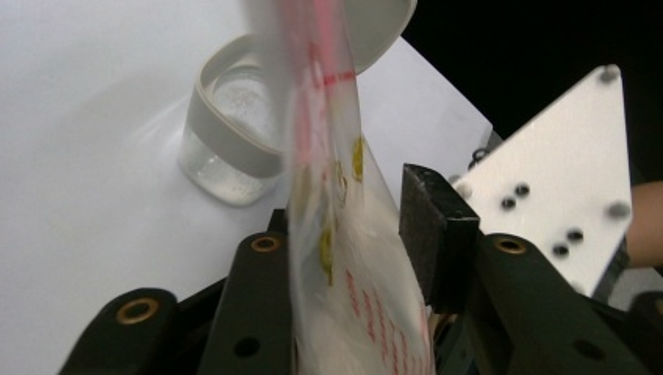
Q: Estimate depth: point (x=275, y=153). A rough figure will do. Tell me briefly.
A: About 0.19 m from the camera.
Q: From the camera, how far is point (x=261, y=313)? A rough figure will do. Answer in a sentence.
A: The camera is 0.06 m from point (x=261, y=313).
Q: How far from the camera would you say point (x=396, y=152) is? A rough figure will do. Tell me briefly.
A: 0.38 m.
Q: What distance is point (x=66, y=246) from the camera at? A rough figure will do. Tell me briefly.
A: About 0.21 m.
Q: How long would a straight line from point (x=396, y=152) to point (x=537, y=207) be? A rough figure will do. Answer in a sentence.
A: They're about 0.26 m apart.
Q: What's the camera depth reading for point (x=127, y=113)? A rough figure will do. Tell me briefly.
A: 0.26 m or so.
Q: What's the camera depth reading for point (x=280, y=296)? A rough figure will do. Answer in a sentence.
A: I'd say 0.06 m.
Q: What is the Euclidean distance between point (x=275, y=153) and point (x=127, y=113)? A rough figure will do. Tell me briefly.
A: Straight line: 0.15 m.
